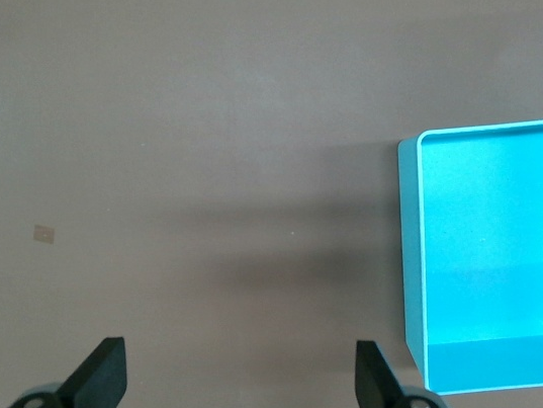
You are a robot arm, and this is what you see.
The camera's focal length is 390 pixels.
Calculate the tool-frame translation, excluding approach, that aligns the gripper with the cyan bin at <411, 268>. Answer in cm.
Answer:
right by 19.8 cm; down by 6.0 cm
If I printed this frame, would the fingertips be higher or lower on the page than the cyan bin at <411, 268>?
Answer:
lower
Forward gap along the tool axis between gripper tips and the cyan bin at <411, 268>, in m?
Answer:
approximately 0.342 m
